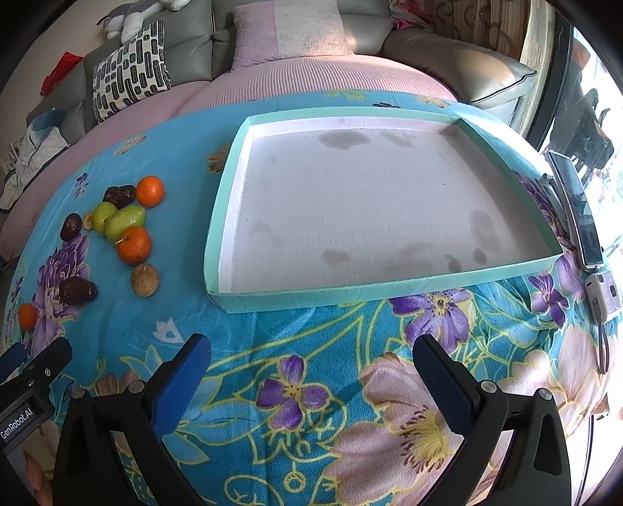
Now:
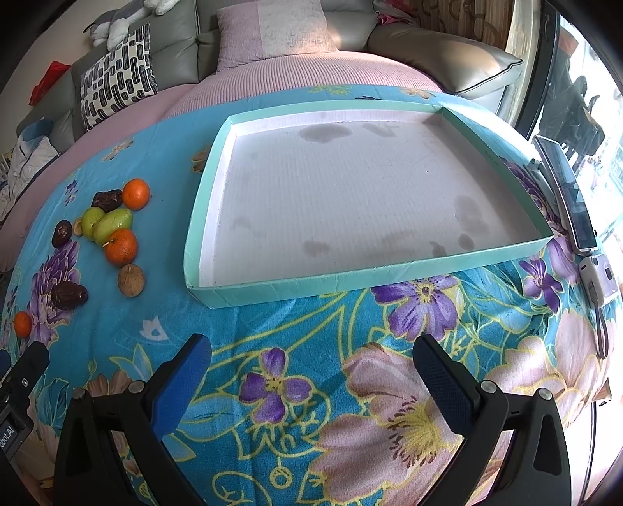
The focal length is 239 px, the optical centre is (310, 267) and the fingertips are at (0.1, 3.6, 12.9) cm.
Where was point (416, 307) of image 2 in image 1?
[431, 319]
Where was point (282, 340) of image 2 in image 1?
[301, 348]
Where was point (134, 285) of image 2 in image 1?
[148, 285]
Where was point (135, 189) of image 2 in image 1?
[149, 186]
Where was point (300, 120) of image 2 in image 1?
[319, 125]
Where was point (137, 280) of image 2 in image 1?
[152, 280]
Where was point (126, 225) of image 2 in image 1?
[140, 223]
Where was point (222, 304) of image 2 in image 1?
[241, 310]
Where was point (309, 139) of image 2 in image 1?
[328, 145]
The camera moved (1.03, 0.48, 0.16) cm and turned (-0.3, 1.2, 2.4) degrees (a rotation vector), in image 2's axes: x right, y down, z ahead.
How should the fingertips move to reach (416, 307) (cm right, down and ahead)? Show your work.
In image 1: (431, 319)
Lens distortion: too large to triangulate
Estimated depth ≈ 14.0 cm
Right of the camera ≈ 6.8 cm
Down from the camera ≈ 2.5 cm
Offset = (right, down, depth) − fingertips = (6.8, 2.5, 14.0) − (0.1, 3.6, 12.9) = (6.7, -1.1, 1.1) cm
Between the fingers? no
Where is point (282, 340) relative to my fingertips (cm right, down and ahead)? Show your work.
In image 1: (301, 348)
Lens distortion: too large to triangulate
Estimated depth ≈ 13.5 cm
Right of the camera ≈ -1.6 cm
Down from the camera ≈ 4.3 cm
Offset = (right, down, depth) − fingertips = (-1.6, 4.3, 13.5) − (0.1, 3.6, 12.9) = (-1.7, 0.7, 0.6) cm
Between the fingers? yes
